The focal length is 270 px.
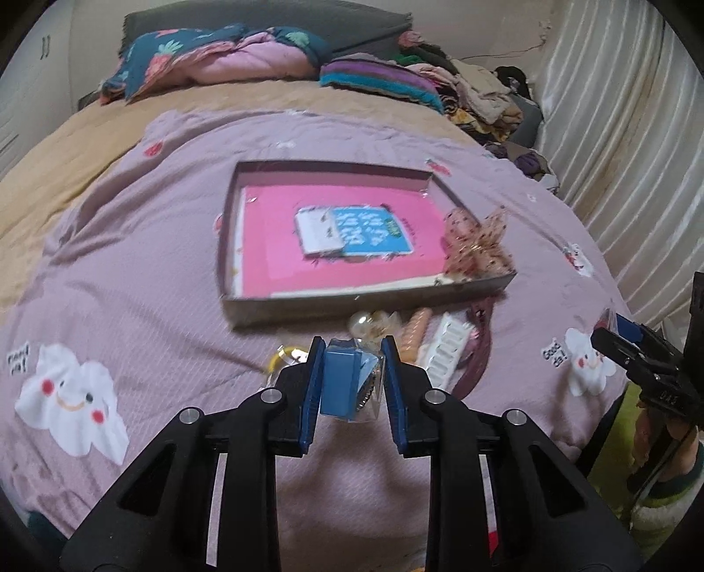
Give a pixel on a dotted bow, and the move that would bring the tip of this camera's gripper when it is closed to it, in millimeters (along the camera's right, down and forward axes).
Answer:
(478,242), offset (152, -80, 167)

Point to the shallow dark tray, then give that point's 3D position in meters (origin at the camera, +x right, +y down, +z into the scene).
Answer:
[365, 304], at (0.012, 0.019, 0.217)

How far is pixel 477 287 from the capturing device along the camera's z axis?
25.9cm

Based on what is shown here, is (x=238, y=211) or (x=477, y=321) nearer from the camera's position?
(x=477, y=321)

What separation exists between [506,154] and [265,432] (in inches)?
73.32

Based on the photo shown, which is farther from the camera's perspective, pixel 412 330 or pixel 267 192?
pixel 267 192

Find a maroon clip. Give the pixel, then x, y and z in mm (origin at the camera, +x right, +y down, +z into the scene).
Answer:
[478,352], at (108, 61, 207)

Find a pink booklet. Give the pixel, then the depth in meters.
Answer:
(343, 233), 0.299 meters

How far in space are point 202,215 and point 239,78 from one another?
1.055 m

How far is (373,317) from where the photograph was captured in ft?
0.717

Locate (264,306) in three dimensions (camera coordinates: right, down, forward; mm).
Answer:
(-62, 19, 188)

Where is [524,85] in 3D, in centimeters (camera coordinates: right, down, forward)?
(135.2, -152.4, 137.3)

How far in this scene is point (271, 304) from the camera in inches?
7.40

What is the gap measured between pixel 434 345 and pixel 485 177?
20.54 inches

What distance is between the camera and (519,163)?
132.2 centimetres

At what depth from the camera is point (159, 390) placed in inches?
5.93

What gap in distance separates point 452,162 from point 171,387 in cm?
64.7

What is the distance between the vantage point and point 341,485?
0.463ft

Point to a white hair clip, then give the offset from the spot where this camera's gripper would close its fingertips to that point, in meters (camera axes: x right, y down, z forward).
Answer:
(447, 348), offset (0.073, 0.017, 0.062)

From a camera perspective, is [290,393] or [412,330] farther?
[412,330]

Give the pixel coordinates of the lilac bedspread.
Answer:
(132,264)

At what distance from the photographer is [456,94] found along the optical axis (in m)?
1.350

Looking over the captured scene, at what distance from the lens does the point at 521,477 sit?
4.1cm
